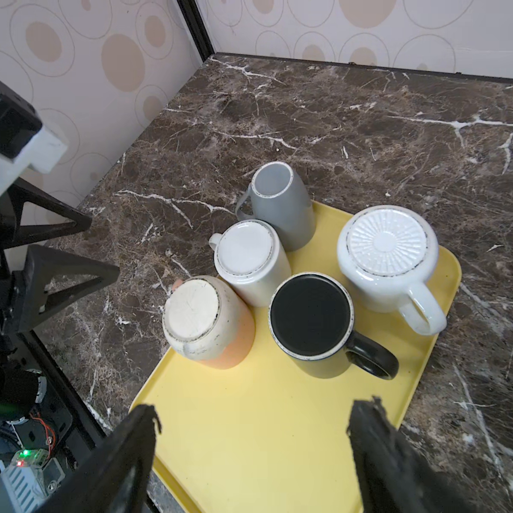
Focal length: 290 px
(1) Treating the image as a 2D array with row 0 at the bottom, is the large grey mug @ <277, 193> in a higher-numbered row than the handle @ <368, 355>?
Solution: yes
(2) After mirroring the image horizontally, which of the two has the larger x coordinate, the large grey mug @ <277, 193> or the handle?
Solution: the large grey mug
(3) Would shifting the handle a little to the right in the picture bring it closer to the large grey mug @ <277, 193> there?
Solution: no
